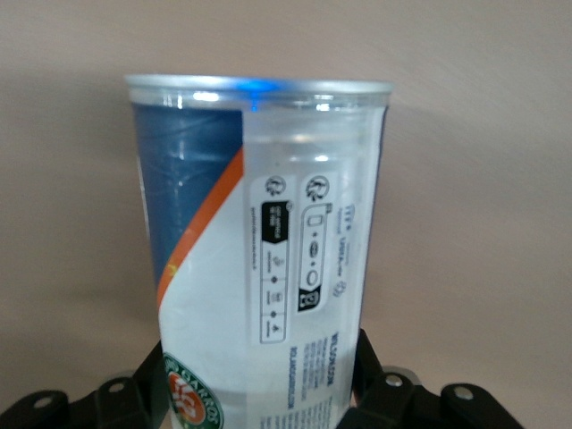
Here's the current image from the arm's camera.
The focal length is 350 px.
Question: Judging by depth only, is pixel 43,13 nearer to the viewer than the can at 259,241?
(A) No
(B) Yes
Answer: (A)

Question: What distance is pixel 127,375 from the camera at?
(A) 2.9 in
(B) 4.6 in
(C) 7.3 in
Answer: (B)

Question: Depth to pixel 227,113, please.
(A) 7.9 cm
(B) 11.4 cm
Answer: (A)

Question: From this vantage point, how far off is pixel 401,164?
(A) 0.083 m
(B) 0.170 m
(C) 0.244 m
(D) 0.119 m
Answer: (B)

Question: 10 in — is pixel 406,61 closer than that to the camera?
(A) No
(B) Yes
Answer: (B)

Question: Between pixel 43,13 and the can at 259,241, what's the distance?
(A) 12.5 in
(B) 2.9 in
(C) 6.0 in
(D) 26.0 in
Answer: (C)

